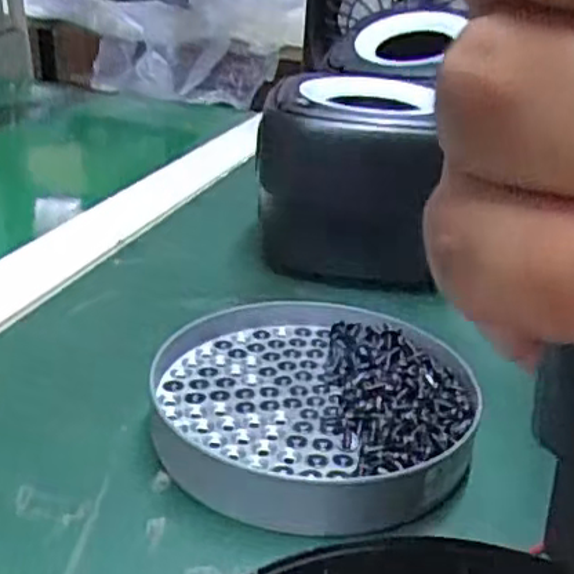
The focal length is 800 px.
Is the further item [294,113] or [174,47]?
[174,47]

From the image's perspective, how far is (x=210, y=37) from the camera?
0.99 meters

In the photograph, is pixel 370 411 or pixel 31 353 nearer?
pixel 370 411

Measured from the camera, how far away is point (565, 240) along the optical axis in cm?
8.7

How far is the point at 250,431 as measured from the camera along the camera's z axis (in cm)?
26.5

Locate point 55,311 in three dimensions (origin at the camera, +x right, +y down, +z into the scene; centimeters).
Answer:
(-10.3, 1.1, 36.4)

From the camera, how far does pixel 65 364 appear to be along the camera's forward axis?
1.069ft

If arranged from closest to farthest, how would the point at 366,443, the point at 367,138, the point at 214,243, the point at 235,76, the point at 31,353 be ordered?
the point at 366,443, the point at 31,353, the point at 367,138, the point at 214,243, the point at 235,76

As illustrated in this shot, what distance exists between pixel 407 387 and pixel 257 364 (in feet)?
0.20

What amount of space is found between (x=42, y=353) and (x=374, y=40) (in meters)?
0.32

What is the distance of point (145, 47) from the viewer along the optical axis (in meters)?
1.04

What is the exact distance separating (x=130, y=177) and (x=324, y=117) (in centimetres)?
84.5

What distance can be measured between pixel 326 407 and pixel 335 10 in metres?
0.44

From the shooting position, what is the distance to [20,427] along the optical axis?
0.927 feet

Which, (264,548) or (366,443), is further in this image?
(366,443)

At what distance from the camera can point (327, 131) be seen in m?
0.36

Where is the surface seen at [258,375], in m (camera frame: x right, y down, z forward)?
(-0.010, 0.033, 0.295)

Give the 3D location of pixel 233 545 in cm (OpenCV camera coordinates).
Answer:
(-1.6, 7.6, 23.3)

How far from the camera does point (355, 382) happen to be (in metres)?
0.29

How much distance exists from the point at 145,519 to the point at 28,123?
992 millimetres

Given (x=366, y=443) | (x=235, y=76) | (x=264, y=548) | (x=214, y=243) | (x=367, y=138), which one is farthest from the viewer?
(x=235, y=76)

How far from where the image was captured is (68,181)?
122.7 cm

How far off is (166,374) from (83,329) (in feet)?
0.26
